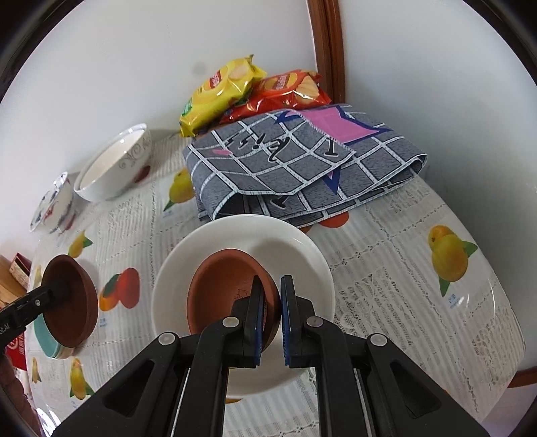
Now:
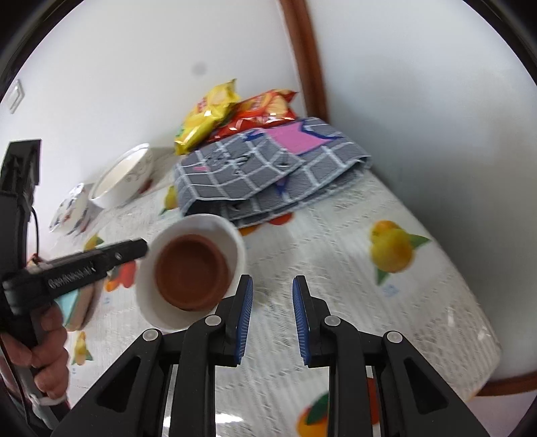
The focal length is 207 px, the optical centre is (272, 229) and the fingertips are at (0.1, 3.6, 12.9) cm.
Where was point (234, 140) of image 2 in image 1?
[260, 121]
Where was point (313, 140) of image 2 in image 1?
[358, 129]
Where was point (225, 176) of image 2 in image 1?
[259, 163]
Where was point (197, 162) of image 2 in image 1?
[216, 144]
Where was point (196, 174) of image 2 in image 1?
[219, 159]
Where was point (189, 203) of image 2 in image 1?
[226, 197]
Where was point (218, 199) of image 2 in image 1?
[262, 194]
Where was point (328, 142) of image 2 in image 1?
[376, 133]
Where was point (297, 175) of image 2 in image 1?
[349, 168]
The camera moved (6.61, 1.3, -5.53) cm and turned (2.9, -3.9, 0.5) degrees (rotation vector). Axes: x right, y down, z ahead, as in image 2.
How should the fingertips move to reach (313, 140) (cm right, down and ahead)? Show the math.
Match in image 1: (358, 129)
Lens distortion: too large to triangulate
Depth by eye ≈ 28.3 cm
Right of the camera ≈ 6.0 cm
Down from the camera ≈ -13.1 cm
Offset = (right, down, depth) - fingertips = (6.0, -13.1, 28.3) - (0.1, 3.6, 12.9) = (5.9, -16.7, 15.4) cm
Between the fingers? no
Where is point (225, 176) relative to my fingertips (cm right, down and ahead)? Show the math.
Match in image 1: (259, 163)
Lens distortion: small
With the camera's turn undone = (259, 163) rotated by (-2.9, 3.9, -0.5) degrees = (273, 175)
Disparity in x = 273 - 225 = 48 px
Pixels from centre = 273 - 272 = 1 px
Depth = (focal length · move right - pixels from centre · move ahead) / disparity = (207 · 6.61 - 1 · (-5.53)) / 48 = (1368.27 - (-5.53)) / 48 = 1373.8 / 48 = 28.6 cm
Right of the camera ≈ -6.8 cm
Down from the camera ≈ -7.5 cm
Offset = (right, down, depth) - fingertips = (-6.8, -7.5, 28.6) - (0.1, 3.6, 12.9) = (-6.9, -11.1, 15.7) cm
Between the fingers? no
